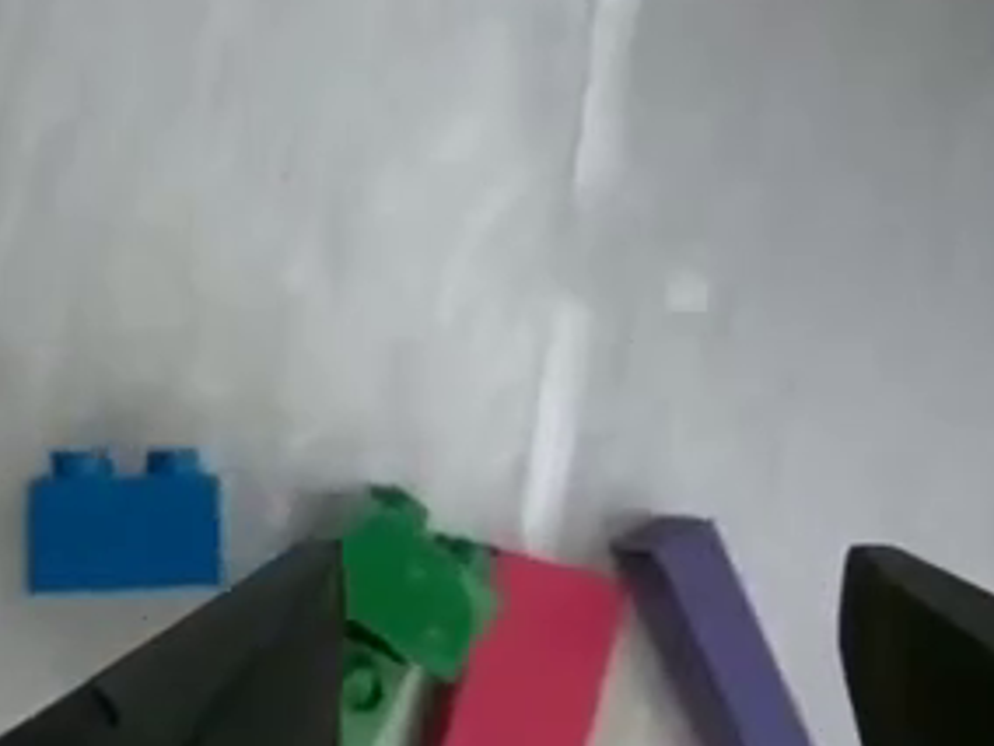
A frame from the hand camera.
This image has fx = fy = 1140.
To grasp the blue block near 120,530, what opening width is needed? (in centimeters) 1.9 cm
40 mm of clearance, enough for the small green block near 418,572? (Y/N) Y
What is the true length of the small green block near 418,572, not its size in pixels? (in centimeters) 3.2 cm
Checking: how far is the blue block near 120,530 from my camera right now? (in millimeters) 190 mm
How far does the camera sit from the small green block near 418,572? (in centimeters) 20.5 cm
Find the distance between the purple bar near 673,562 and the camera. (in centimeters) 23.2 cm
